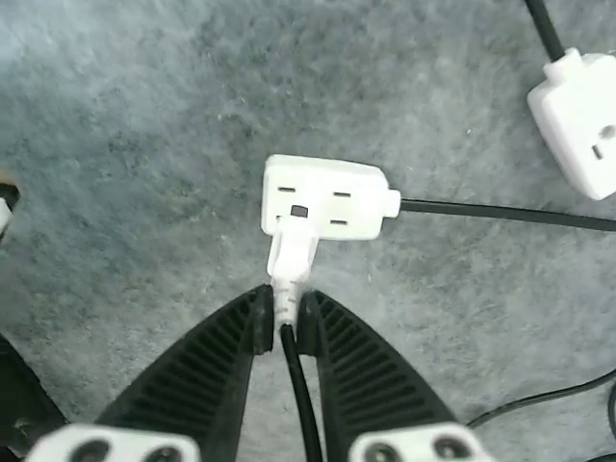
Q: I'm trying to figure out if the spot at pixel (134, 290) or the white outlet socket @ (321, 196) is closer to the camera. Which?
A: The white outlet socket @ (321, 196) is closer.
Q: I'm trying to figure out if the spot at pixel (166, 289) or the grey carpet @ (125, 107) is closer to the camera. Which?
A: The grey carpet @ (125, 107) is closer.
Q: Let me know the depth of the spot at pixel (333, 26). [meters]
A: Somewhere near 0.163 meters.
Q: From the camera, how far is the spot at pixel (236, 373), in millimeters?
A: Estimated at 96 millimeters.
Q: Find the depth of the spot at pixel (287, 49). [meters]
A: 0.166 meters or so.
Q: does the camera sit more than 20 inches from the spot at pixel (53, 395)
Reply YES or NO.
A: NO
